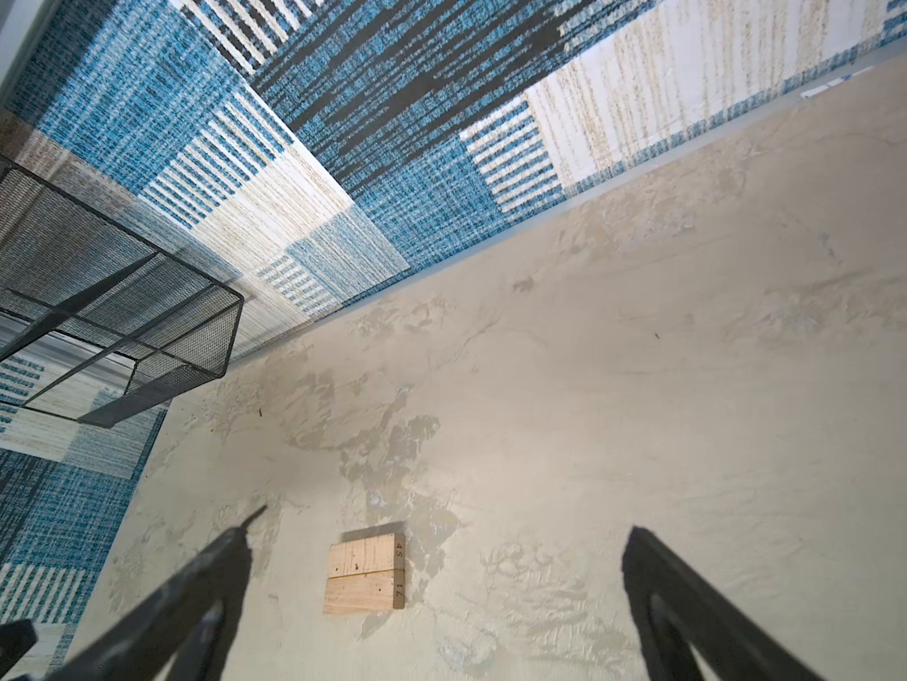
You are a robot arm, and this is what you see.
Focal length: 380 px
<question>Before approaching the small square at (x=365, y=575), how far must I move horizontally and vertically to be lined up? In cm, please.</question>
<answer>Move the gripper 5.6 centimetres left and 21.8 centimetres down.</answer>
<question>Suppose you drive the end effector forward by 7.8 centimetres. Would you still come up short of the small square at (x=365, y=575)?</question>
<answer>yes</answer>
